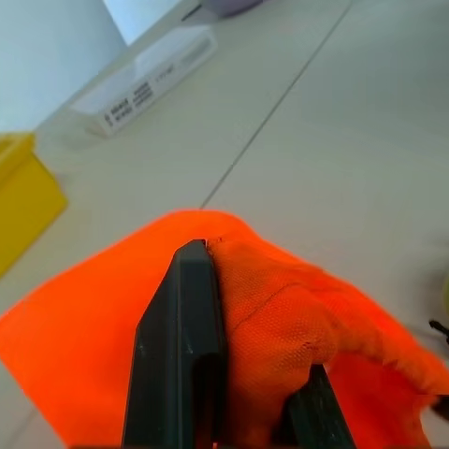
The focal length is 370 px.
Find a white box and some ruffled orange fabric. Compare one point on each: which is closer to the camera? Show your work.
White box: pixel (111, 105), depth ~ 41.8 cm
Ruffled orange fabric: pixel (358, 346), depth ~ 7.3 cm
Compare the depths: 7.3 < 41.8
Answer: ruffled orange fabric
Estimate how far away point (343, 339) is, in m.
0.071
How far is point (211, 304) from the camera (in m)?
0.066
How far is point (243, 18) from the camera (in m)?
0.521
